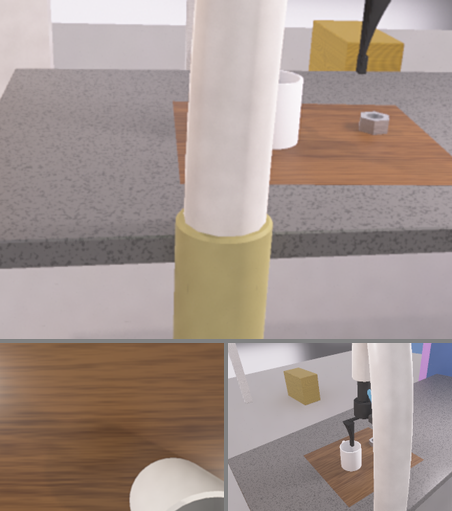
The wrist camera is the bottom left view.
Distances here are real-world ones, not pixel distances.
(1) Between point x=222, y=397 and point x=127, y=354, how far is it? No need to be exact. Reply in plain English.
Solution: The 3D distance between point x=127, y=354 and point x=222, y=397 comes to 4 inches.
(2) Depth reading at point x=151, y=423? No need to be exact. Reply in plain English.
Solution: Point x=151, y=423 has a depth from the camera of 8 inches.
(3) Where along the depth axis is point x=117, y=372, counting from the camera? No need to be exact. Reply in plain English.
Solution: The photo places point x=117, y=372 at a depth of 8 inches.
(4) Find the depth of point x=222, y=397. No need to be exact. Reply in plain English.
Solution: Measured from the camera, point x=222, y=397 is 8 inches away.
(5) Find the distance between point x=127, y=354 and the camera. No need to be exact. Reply in plain English.
Solution: The depth of point x=127, y=354 is 8 inches.
